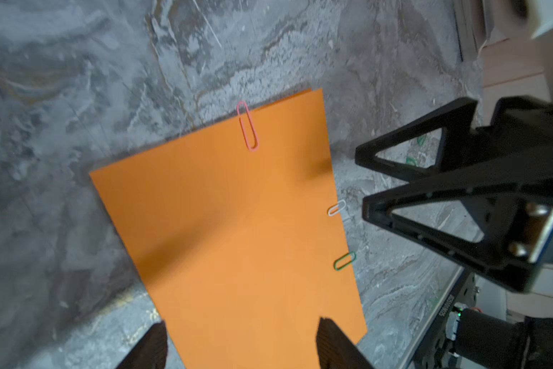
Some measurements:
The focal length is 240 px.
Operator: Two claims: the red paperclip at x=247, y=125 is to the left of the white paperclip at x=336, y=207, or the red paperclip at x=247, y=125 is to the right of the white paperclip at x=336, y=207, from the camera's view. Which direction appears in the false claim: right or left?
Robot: right
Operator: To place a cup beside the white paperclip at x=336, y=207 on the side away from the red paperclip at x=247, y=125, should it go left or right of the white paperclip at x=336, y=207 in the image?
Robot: right
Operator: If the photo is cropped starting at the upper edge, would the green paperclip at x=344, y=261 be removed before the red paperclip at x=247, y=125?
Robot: no
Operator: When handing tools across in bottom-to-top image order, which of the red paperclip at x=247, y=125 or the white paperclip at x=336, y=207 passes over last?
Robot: the red paperclip
